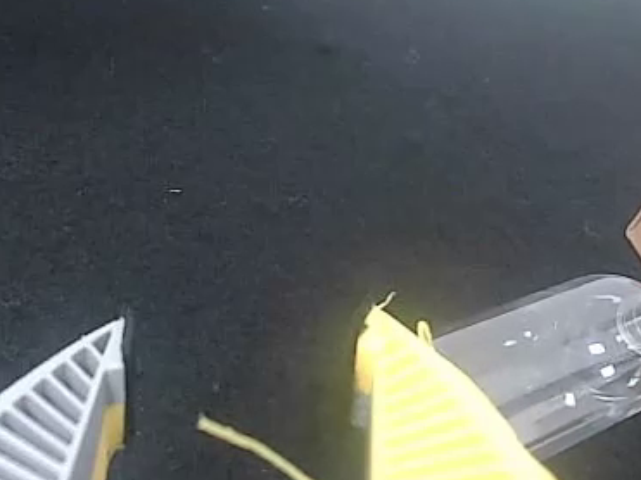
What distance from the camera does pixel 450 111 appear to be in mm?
352

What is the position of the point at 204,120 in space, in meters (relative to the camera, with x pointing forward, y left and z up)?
(0.296, 0.044, 0.046)

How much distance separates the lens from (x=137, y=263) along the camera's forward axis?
240 mm

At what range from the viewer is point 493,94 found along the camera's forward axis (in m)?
0.37

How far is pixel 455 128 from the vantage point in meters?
0.34

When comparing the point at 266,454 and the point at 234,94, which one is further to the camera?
the point at 234,94

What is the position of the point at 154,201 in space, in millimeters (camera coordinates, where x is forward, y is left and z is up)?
(260, 56, 13)

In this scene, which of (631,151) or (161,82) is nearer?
(161,82)

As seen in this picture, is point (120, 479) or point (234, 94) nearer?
point (120, 479)

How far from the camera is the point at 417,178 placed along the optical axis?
0.31 meters

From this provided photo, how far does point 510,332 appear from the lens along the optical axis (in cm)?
24.4

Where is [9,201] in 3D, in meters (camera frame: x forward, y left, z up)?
(0.240, 0.099, 0.012)

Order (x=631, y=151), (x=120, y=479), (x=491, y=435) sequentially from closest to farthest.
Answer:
1. (x=491, y=435)
2. (x=120, y=479)
3. (x=631, y=151)

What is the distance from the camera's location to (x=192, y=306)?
0.24 m

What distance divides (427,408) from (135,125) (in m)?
0.20

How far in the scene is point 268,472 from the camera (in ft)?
0.69

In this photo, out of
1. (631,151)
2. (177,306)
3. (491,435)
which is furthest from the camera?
(631,151)

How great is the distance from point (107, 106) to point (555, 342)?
172 millimetres

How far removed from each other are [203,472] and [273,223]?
0.314 feet

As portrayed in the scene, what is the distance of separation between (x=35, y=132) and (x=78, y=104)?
23 millimetres

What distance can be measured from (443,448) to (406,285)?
0.17 meters

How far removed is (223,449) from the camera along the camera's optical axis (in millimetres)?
209

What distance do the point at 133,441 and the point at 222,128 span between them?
0.13 meters
